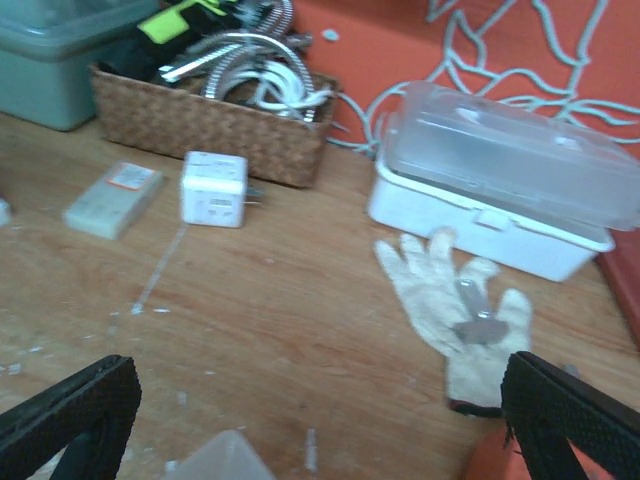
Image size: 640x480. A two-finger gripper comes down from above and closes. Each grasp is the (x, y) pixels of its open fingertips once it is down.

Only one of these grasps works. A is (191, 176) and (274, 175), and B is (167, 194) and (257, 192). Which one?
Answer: B

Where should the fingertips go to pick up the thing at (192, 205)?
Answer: [[173, 189], [253, 197]]

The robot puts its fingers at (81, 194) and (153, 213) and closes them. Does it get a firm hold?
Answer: Yes

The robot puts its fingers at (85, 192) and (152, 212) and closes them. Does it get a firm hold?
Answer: Yes

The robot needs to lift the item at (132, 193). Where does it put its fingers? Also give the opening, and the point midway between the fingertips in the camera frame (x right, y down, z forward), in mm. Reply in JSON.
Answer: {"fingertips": [[75, 191], [161, 212]], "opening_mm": 87, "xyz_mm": [-198, -36, 386]}

